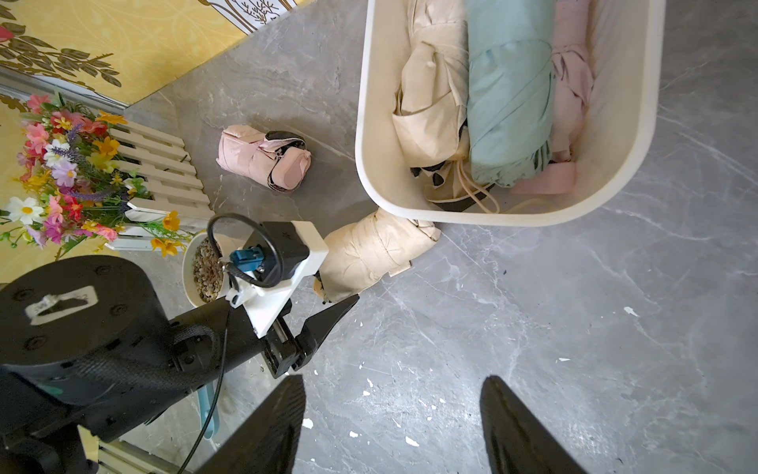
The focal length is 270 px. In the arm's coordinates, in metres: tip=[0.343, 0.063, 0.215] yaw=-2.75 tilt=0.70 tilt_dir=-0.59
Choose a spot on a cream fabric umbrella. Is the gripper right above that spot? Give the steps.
Cream fabric umbrella: at (432, 93)
Spot straight below the gripper: (473, 310)
Error right in the image ≈ -0.008 m
Error up in the image ≈ 0.164 m
Image right, in the arm's axes = (cos(yaw), sin(yaw)) = (cos(-2.75), sin(-2.75)) = (-0.924, -0.382)
Image up, in the arm's axes = (-sin(yaw), cos(yaw)) = (0.382, -0.924)
Move = error right × image right + error up × image up = -0.008 × (-0.924, -0.382) + 0.164 × (0.382, -0.924) = (0.070, -0.148) m
Target = tip + move = (0.343, 0.063) + (0.070, -0.148) = (0.413, -0.085) m
Distance to move = √(0.070² + (-0.148)²) = 0.164 m
Lined up (within 0.02 m)? 0.164 ≥ 0.02, so no
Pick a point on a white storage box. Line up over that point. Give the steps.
White storage box: at (625, 35)
Spot straight below the gripper: (473, 310)
Error right in the image ≈ 0.106 m
Error up in the image ≈ 0.167 m
Image right, in the arm's axes = (cos(yaw), sin(yaw)) = (cos(-2.75), sin(-2.75)) = (-0.924, -0.382)
Image up, in the arm's axes = (-sin(yaw), cos(yaw)) = (0.382, -0.924)
Move = error right × image right + error up × image up = 0.106 × (-0.924, -0.382) + 0.167 × (0.382, -0.924) = (-0.034, -0.195) m
Target = tip + move = (0.343, 0.063) + (-0.034, -0.195) = (0.309, -0.132) m
Distance to move = √((-0.034)² + (-0.195)²) = 0.198 m
Already lined up (within 0.02 m)? 0.198 ≥ 0.02, so no
